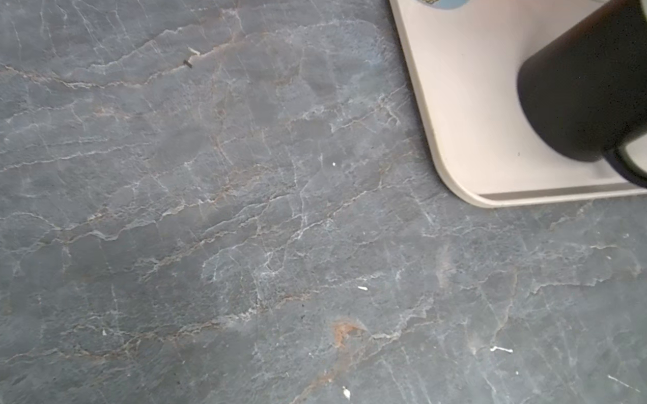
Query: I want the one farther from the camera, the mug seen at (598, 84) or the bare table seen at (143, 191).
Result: The mug.
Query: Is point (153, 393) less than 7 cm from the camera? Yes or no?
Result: No.
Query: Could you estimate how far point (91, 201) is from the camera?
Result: Roughly 15.7 cm.
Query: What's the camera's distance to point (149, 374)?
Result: Roughly 14.2 cm.
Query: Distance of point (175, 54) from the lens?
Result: Roughly 20.2 cm.
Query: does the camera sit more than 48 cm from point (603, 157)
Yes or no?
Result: No.
